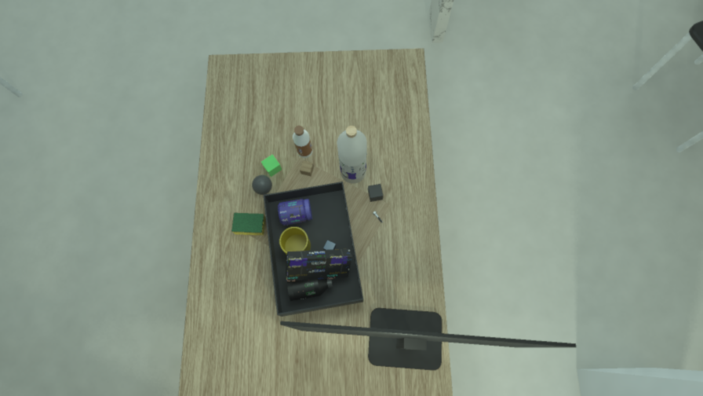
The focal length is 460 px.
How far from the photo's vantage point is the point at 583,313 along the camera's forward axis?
202.6cm

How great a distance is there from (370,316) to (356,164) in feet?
1.536

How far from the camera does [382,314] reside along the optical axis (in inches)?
55.41

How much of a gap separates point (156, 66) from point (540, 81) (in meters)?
2.049

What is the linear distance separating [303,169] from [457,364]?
3.658 ft

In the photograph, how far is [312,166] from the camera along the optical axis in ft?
5.066

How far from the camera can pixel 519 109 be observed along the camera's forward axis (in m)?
2.346

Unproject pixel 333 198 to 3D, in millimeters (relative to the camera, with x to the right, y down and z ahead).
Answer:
(-59, 1, 1534)

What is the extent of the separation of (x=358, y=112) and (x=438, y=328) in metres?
0.780

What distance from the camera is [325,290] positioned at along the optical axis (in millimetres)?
1402

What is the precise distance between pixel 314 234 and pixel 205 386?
55.7cm

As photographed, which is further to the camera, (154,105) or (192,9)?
(192,9)

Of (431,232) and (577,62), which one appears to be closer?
(431,232)

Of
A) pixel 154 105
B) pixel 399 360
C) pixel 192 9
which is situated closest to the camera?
pixel 399 360

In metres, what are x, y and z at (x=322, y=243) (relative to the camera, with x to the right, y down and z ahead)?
(-0.096, 0.147, 1.487)

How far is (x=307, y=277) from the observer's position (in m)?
1.375

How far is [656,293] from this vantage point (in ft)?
6.716

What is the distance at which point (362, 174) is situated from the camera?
4.921ft

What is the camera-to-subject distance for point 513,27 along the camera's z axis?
250.3cm

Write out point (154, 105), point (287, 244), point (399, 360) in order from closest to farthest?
point (399, 360)
point (287, 244)
point (154, 105)

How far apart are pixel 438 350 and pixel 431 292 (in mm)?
171

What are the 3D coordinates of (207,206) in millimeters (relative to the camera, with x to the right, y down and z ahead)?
(-485, 28, 1539)
